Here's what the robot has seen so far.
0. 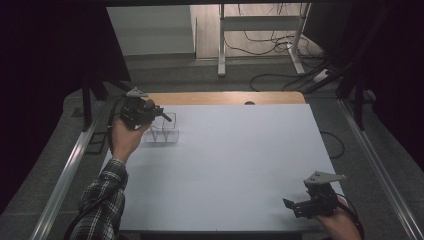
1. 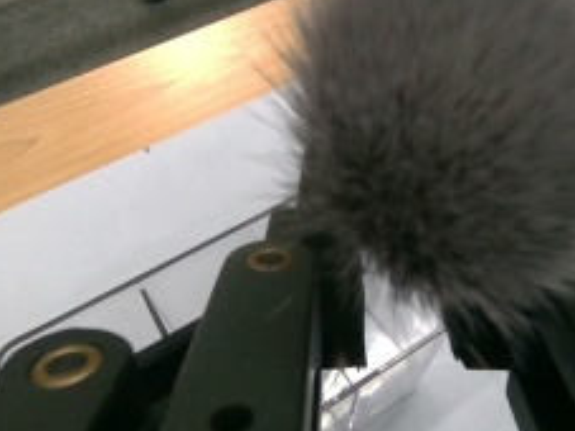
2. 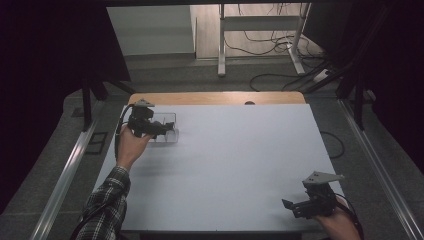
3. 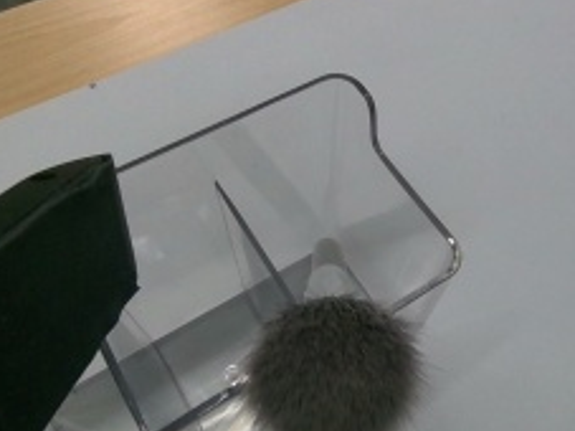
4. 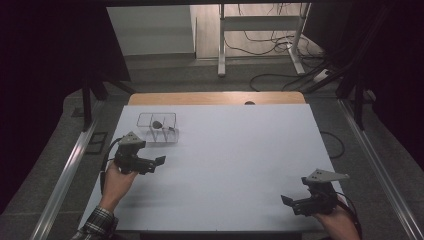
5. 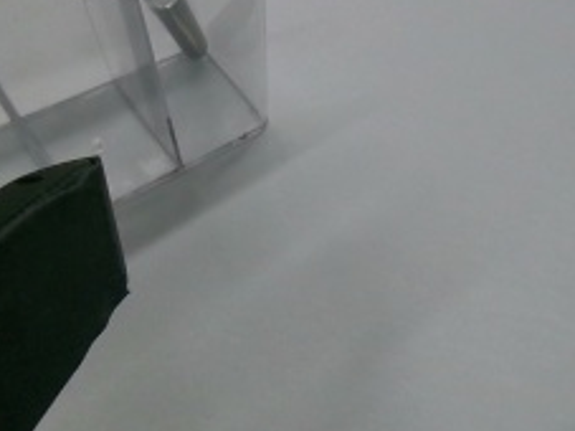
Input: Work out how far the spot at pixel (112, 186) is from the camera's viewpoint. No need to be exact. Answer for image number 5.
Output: 8 inches
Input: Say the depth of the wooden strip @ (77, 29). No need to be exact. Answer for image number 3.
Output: 13 inches
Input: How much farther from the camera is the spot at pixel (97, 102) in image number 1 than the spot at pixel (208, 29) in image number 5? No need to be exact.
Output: 8 inches
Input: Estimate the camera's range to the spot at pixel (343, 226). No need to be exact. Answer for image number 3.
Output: 7 inches
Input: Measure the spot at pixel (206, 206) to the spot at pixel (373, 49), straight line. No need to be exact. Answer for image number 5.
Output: 5 inches
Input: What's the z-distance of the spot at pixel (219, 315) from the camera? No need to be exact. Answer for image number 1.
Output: 3 inches
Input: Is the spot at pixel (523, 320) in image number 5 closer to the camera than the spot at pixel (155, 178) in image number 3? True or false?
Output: false
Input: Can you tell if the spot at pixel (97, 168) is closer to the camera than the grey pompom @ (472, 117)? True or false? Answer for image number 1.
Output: false
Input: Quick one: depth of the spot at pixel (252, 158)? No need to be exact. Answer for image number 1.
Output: 13 inches
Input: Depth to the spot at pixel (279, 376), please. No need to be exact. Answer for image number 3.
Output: 3 inches
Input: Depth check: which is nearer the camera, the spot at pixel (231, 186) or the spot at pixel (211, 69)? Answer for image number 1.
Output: the spot at pixel (231, 186)
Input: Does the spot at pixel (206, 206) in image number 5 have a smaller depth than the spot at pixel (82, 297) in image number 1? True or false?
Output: true
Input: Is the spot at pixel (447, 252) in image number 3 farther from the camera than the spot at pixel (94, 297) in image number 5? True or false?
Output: true
